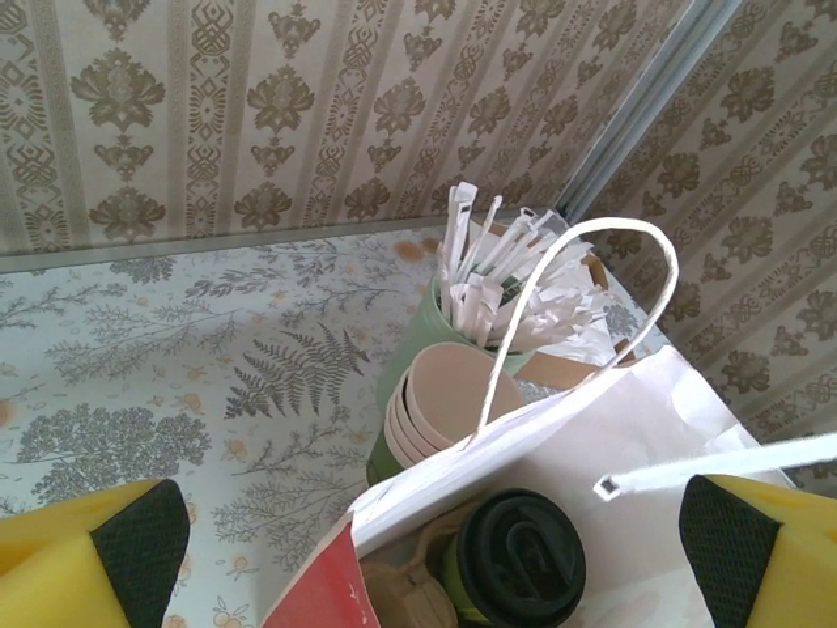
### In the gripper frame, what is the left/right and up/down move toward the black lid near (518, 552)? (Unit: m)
right: 0.059 metres / down: 0.210 metres

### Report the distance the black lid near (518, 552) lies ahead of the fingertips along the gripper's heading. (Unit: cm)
15.9 centimetres

